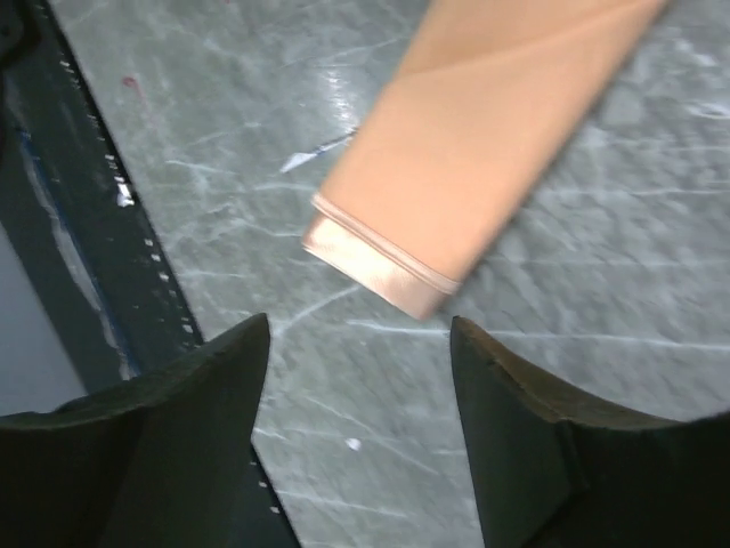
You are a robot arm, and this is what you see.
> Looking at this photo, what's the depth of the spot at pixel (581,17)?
184 millimetres
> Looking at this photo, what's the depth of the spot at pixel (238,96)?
260 millimetres
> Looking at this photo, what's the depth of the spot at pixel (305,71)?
246 millimetres
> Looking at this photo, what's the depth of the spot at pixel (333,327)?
273 millimetres
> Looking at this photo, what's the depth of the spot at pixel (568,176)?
219 millimetres
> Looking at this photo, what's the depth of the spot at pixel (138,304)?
312 millimetres
